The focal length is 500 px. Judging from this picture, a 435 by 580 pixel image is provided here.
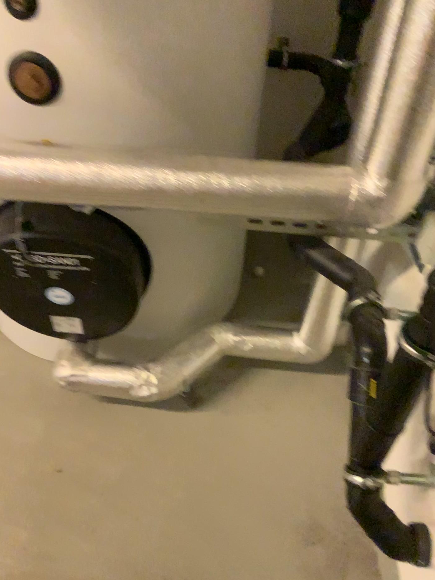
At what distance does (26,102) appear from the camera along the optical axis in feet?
3.35

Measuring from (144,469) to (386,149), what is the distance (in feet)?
3.30

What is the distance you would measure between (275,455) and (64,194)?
0.91 m

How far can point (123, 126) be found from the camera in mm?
1083

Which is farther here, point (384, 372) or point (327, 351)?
point (327, 351)

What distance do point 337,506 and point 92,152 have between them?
106 centimetres

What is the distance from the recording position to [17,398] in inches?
58.9

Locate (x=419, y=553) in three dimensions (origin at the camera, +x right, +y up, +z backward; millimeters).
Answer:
(361, -472, -901)

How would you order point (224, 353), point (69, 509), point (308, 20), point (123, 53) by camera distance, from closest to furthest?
point (123, 53), point (69, 509), point (224, 353), point (308, 20)

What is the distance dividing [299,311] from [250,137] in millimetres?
708

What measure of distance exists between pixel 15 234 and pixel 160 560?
834 mm

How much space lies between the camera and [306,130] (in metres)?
1.50

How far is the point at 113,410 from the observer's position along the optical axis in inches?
58.3

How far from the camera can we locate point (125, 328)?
1516 millimetres

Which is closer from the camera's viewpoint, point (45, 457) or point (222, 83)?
point (222, 83)

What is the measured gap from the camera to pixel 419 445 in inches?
40.0

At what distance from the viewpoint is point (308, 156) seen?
161 cm

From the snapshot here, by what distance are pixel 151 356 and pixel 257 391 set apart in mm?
348

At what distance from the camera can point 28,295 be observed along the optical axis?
1.29 metres

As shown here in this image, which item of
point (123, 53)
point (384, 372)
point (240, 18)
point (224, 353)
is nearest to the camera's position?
point (384, 372)

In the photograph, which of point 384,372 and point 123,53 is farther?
point 123,53

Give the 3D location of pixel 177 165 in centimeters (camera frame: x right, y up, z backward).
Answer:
(-7, 23, -92)

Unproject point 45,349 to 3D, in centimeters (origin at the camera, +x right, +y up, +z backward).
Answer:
(-50, -17, -147)
